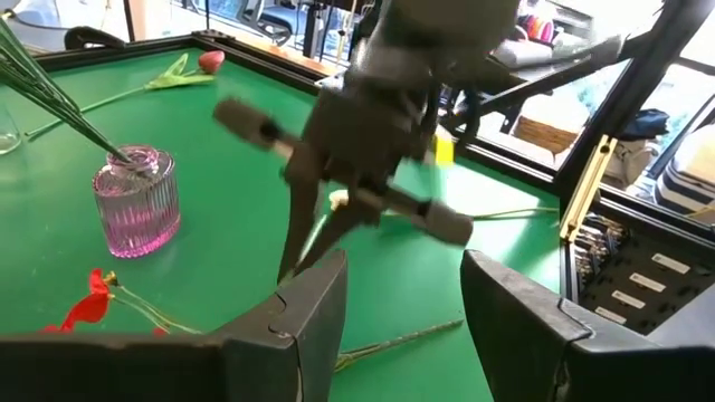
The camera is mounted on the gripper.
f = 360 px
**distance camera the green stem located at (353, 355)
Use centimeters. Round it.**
Approximately 27 centimeters.

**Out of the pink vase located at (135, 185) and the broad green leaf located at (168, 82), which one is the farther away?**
The broad green leaf.

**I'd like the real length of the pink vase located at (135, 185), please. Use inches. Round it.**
Approximately 4 inches.

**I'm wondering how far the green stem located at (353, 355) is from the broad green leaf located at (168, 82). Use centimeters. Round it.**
Approximately 52 centimeters.

